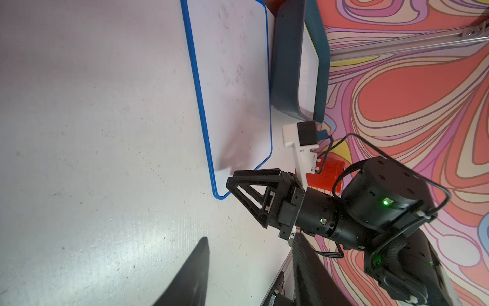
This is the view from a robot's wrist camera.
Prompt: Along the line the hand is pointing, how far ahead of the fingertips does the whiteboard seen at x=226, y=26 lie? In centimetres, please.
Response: about 24.5 centimetres

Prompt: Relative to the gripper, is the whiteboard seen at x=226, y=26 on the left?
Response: yes

